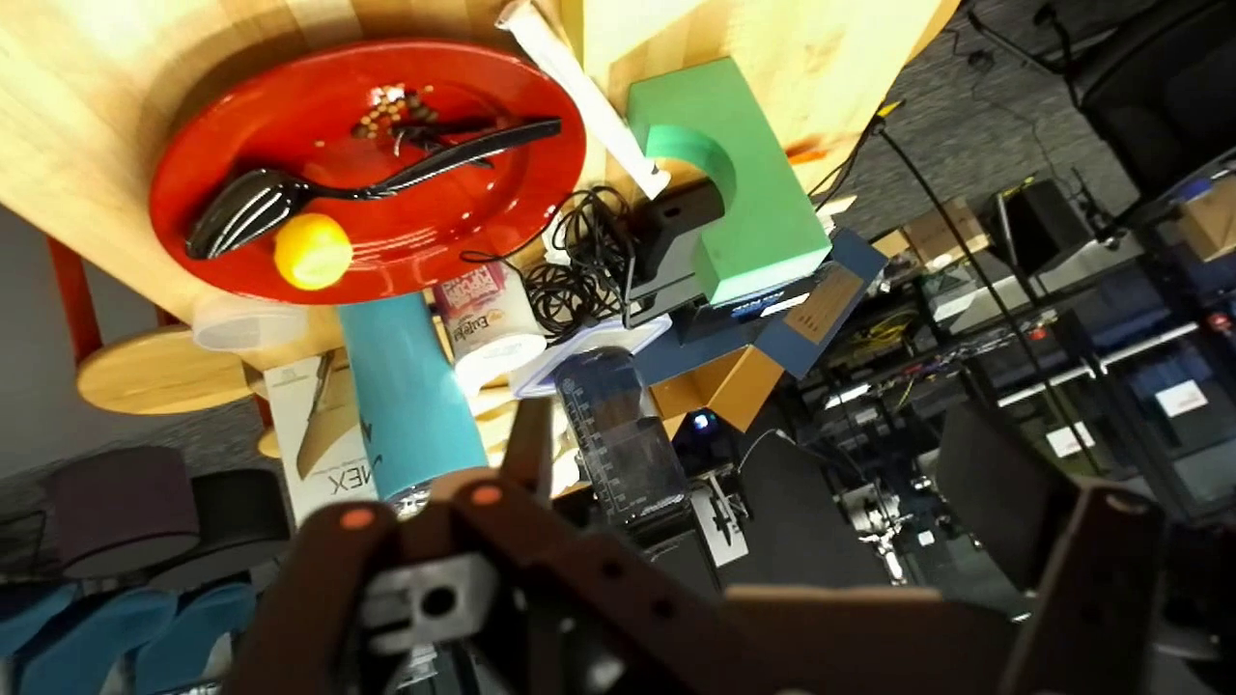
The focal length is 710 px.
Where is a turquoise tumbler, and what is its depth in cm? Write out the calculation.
Position in the image: (416, 386)
Edges: (359, 414), (460, 389)
Size in the image = sqrt((460 - 359)^2 + (414 - 389)^2) = 104 px
Physical size: about 7.9 cm
Depth = focal length * physical size / size in the image = 710 * 7.9 / 104 = 53.9 cm
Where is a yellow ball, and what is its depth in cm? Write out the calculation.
Position in the image: (314, 251)
Edges: (276, 269), (346, 234)
Size in the image = sqrt((346 - 276)^2 + (269 - 234)^2) = 78 px
Physical size: about 4.7 cm
Depth = focal length * physical size / size in the image = 710 * 4.7 / 78 = 42.8 cm
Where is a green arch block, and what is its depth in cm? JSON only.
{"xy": [762, 194], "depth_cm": 44.5}
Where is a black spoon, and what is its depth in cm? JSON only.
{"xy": [435, 163], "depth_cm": 41.6}
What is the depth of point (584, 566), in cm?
9.0
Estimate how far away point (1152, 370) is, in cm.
484.4
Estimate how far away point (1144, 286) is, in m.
4.723
